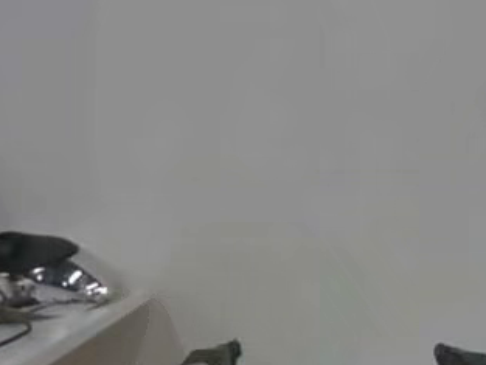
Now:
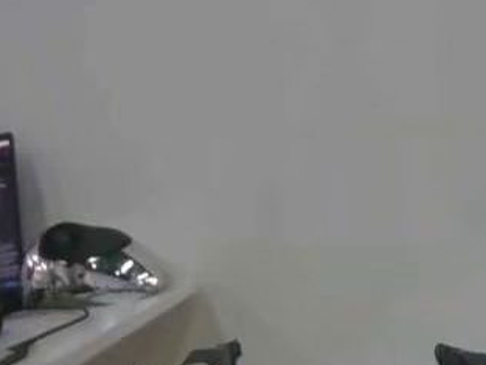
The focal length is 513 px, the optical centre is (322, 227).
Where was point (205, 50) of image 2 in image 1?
[152, 49]
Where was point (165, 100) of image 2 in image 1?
[110, 101]
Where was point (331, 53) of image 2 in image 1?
[282, 52]
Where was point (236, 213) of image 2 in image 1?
[189, 217]
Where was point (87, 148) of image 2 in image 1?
[29, 153]
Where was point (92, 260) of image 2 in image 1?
[37, 271]
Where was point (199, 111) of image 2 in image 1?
[147, 112]
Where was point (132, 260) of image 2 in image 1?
[80, 269]
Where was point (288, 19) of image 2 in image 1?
[237, 17]
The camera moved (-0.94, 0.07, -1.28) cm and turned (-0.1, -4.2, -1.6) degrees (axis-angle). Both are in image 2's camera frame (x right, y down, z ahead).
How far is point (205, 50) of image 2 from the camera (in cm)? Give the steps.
Same point in image 1: (152, 49)
Lens distortion: small
Without the rotation = (152, 49) rotated by (0.1, 4.2, 1.6) degrees = (198, 48)
Shift in x = 198 - 205 = -7 px, too small to triangulate
Depth by eye ~ 72.7 cm
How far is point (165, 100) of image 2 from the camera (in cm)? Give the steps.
Same point in image 1: (110, 101)
Lens distortion: small
Without the rotation = (110, 101) rotated by (0.1, 4.2, 1.6) degrees = (156, 98)
Shift in x = 156 - 165 = -9 px, too small to triangulate
Depth by eye ~ 74.5 cm
